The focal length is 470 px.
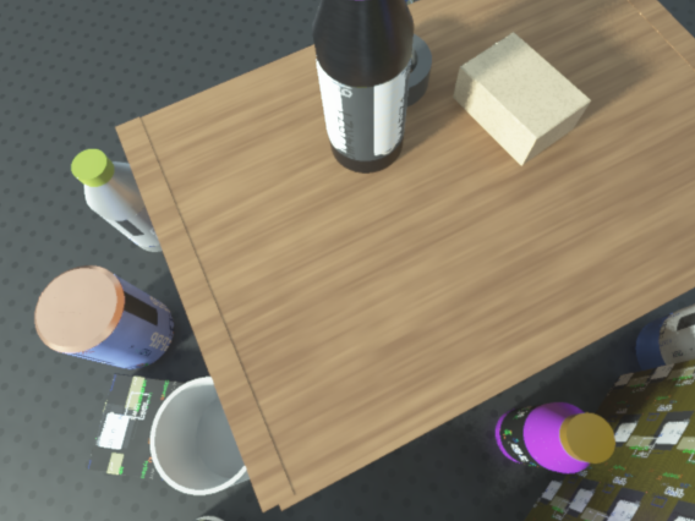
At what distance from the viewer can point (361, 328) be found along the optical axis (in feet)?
0.88

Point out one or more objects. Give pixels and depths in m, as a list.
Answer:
- box (519, 98): 0.279 m
- bottle (554, 437): 0.315 m

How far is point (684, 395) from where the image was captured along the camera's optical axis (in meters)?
0.32

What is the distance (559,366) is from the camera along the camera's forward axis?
0.45 meters

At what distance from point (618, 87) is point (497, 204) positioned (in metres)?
0.12

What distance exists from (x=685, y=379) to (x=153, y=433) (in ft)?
1.30

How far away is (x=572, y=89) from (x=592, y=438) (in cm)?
21.6

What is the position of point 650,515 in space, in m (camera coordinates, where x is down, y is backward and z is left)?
(0.144, -0.262, -0.171)

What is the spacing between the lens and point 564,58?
0.32 m

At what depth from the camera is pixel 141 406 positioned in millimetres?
435

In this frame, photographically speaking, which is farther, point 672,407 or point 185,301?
point 672,407

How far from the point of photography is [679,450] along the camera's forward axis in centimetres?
28.0

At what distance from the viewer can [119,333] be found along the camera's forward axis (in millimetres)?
391

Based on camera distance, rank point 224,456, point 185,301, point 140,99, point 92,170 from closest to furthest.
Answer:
point 185,301 < point 92,170 < point 224,456 < point 140,99

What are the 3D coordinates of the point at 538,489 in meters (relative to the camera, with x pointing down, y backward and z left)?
(0.206, -0.418, -0.172)

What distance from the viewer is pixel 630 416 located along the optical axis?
1.204 ft

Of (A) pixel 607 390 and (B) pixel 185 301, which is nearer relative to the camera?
(B) pixel 185 301

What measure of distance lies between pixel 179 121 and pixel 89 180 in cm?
12.9
